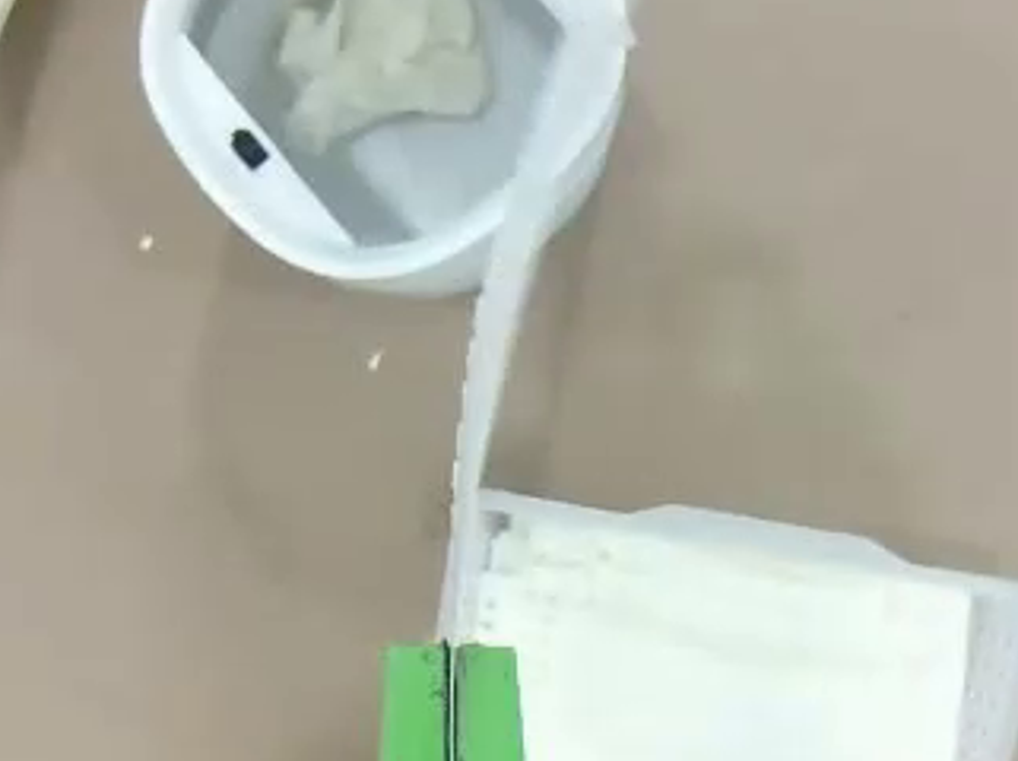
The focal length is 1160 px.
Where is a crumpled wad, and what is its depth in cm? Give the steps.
Location: (385, 42)
Opposite edges: (279, 71), (483, 24)
Span in the image = sqrt((483 - 279)^2 + (71 - 24)^2) = 209 px
Real span: about 7.9 cm
Distance = focal length * real span / span in the image = 1160 * 7.9 / 209 = 43.8 cm
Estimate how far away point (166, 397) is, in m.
0.455
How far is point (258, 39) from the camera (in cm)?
38.9
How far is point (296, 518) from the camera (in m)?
0.460
